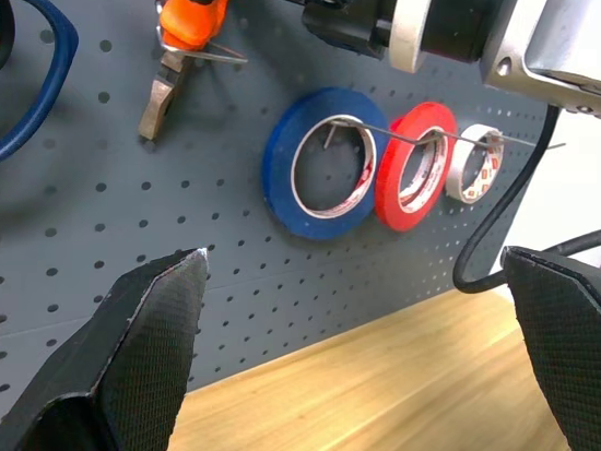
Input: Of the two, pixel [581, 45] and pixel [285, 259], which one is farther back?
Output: Pixel [285, 259]
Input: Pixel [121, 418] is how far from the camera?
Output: 6.4 cm
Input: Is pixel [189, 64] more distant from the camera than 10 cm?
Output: Yes
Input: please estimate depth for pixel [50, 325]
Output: 24.9 cm
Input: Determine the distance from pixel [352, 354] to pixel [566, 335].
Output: 36.6 cm
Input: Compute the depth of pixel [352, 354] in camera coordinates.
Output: 42.6 cm
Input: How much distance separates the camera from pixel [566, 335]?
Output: 7.6 cm
